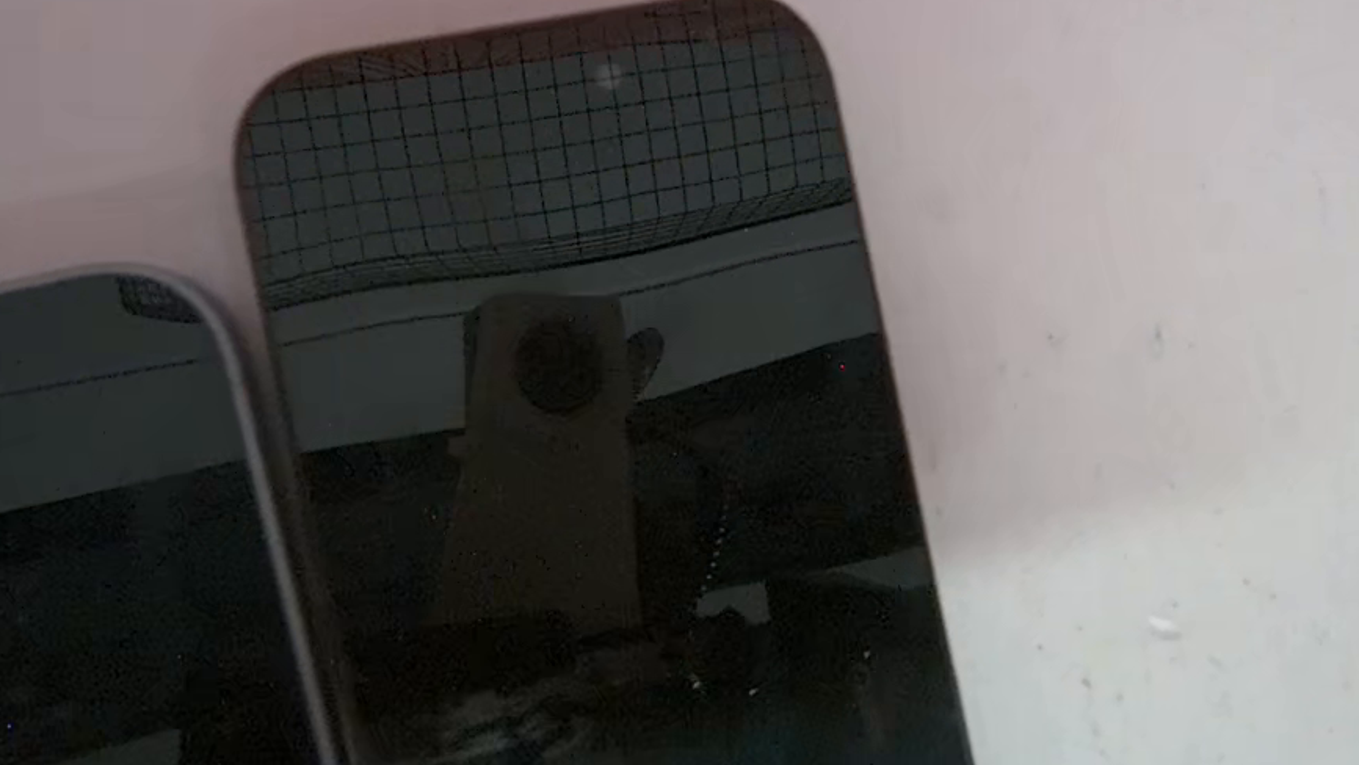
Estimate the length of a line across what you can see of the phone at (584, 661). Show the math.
Physical size ≈ 7.3 cm
Opposite edges: (338, 712), (934, 589)
Size in pixels = sqrt((934 - 338)^2 + (712 - 589)^2) = 609 px
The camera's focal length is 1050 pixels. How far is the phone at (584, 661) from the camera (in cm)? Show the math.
Distance = focal length * physical size / size in pixels = 1050 * 7.3 / 609 = 12.6 cm
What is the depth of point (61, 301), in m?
0.114
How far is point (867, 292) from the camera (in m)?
0.138
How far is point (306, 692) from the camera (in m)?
0.118
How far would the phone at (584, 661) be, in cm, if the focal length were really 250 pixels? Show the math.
Distance = focal length * physical size / size in pixels = 250 * 7.3 / 609 = 3.0 cm
